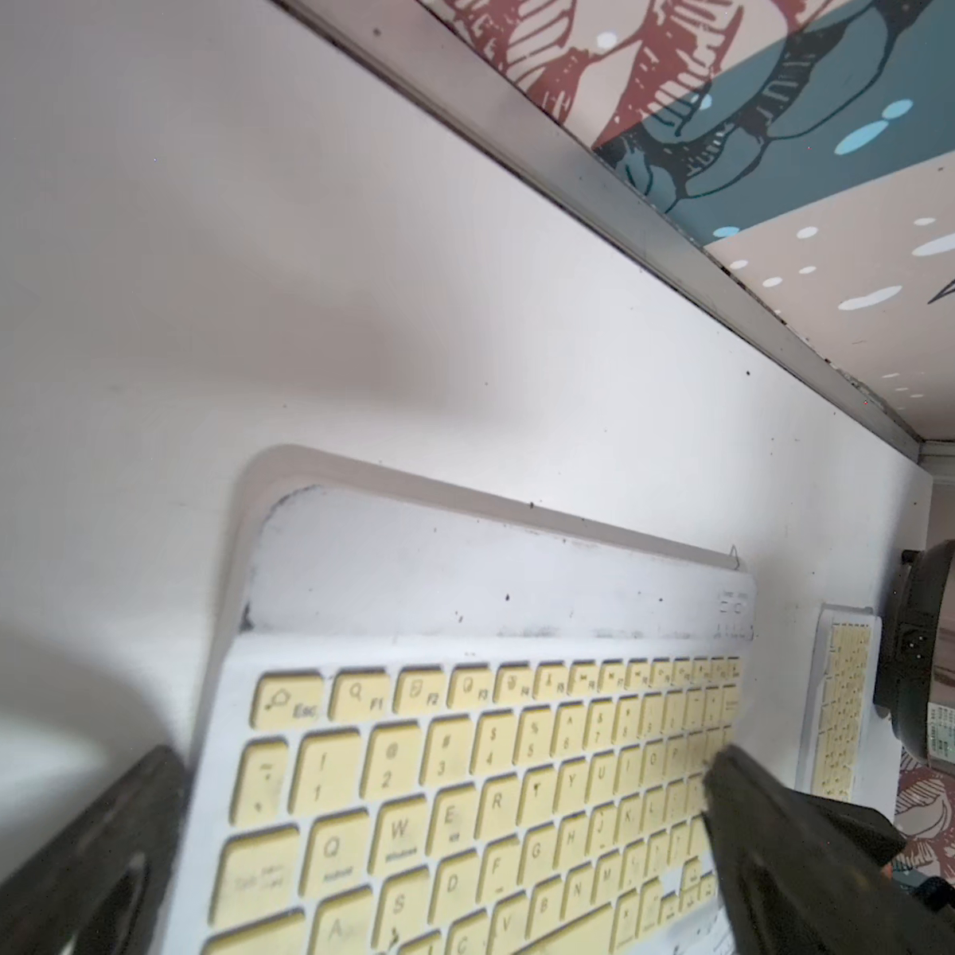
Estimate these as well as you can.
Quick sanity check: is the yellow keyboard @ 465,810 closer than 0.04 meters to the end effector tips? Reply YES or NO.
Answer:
NO
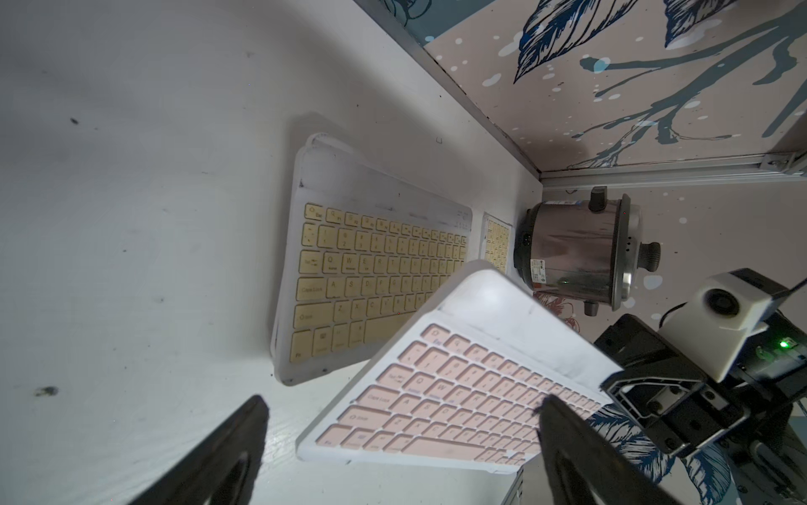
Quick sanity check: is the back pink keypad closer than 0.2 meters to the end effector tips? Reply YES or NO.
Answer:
YES
